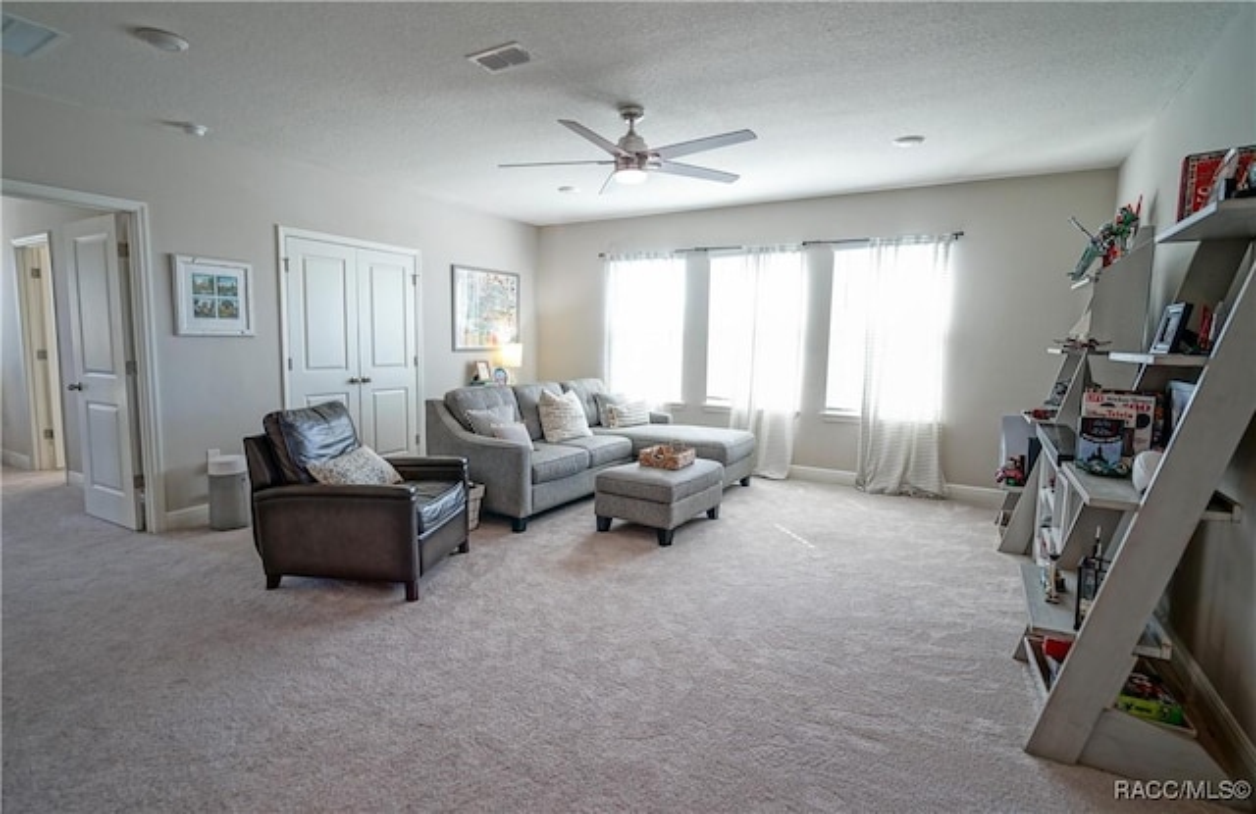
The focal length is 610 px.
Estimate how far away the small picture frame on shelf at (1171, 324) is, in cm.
208.0
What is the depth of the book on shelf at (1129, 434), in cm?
223.0
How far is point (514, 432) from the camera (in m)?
4.422
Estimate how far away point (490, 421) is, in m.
4.512
